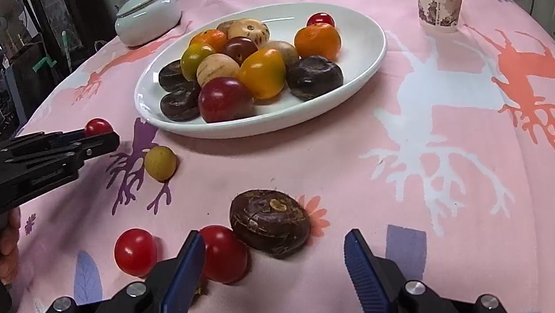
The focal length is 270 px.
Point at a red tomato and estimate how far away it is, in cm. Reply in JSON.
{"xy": [227, 255], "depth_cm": 13.3}
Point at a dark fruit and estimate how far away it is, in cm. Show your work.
Location: (269, 221)
Opposite edges: (230, 205), (308, 236)
Size in the image = √((308 − 230)² + (236 − 205)²) = 84 px
Actual size ≈ 4.3 cm
Distance from the camera = focal length × actual size / size in the image = 270 × 4.3 / 84 = 13.8 cm
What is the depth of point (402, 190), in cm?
15.3
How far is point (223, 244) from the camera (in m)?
0.134
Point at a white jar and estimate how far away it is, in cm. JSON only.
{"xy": [153, 13], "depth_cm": 40.8}
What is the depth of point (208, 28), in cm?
32.8
